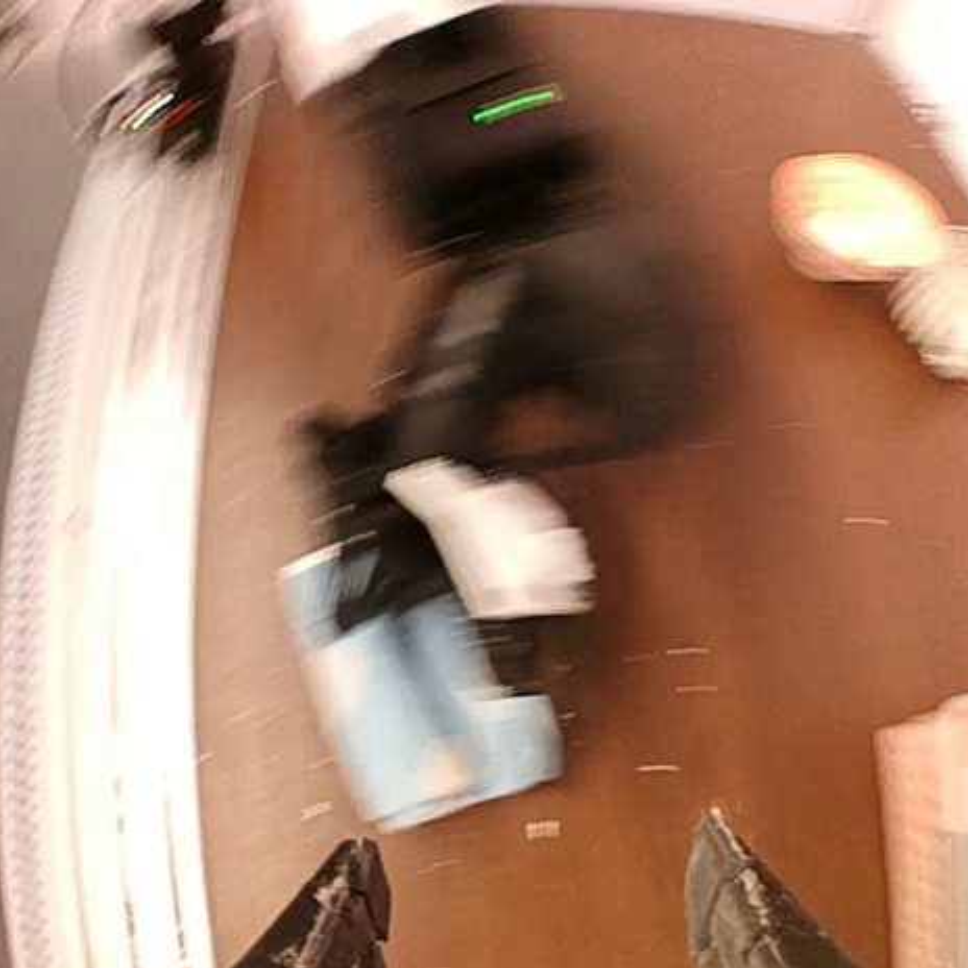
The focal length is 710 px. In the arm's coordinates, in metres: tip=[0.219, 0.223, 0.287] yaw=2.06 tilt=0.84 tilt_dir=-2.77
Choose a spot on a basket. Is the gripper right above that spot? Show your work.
Basket: pixel (931, 752)
Going straight down, the gripper lands at: (472, 819)
Gap right in the picture ≈ 0.229 m
Gap up in the picture ≈ 0.015 m
Picture right, in the arm's axes = (cos(yaw), sin(yaw)) = (cos(2.06), sin(2.06)) = (-0.470, 0.883)
Picture up, in the arm's axes = (-sin(yaw), cos(yaw)) = (-0.883, -0.470)
Move = gap right · picture right + gap up · picture up = 0.229 · (-0.470, 0.883) + 0.015 · (-0.883, -0.470) = (-0.121, 0.195) m
Target = tip + move = (0.219, 0.223) + (-0.121, 0.195) = (0.098, 0.418) m
Distance to move = √((-0.121)² + 0.195²) = 0.229 m
Lined up (within 0.02 m)? 0.229 ≥ 0.02, so no
